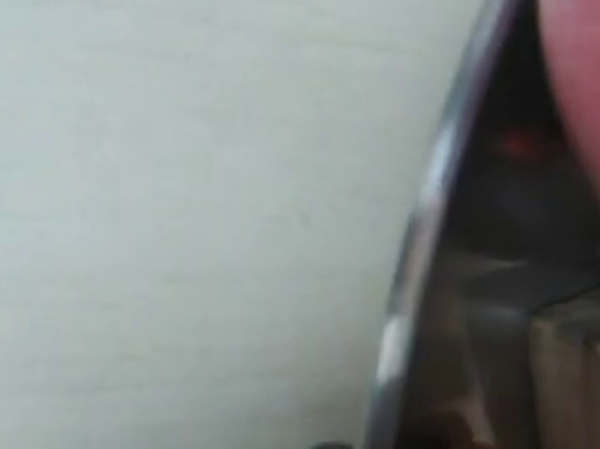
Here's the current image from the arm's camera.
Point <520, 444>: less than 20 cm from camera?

yes

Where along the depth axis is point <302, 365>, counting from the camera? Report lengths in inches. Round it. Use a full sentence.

In this image, the depth of point <302, 365> is roughly 7 in.

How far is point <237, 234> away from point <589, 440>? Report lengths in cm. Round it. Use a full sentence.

The distance of point <237, 234> from point <589, 440> is about 8 cm.

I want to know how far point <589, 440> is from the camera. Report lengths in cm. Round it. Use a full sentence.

The depth of point <589, 440> is 12 cm.

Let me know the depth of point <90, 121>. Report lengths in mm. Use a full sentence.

Point <90, 121> sits 175 mm from the camera.

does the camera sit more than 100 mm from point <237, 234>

yes

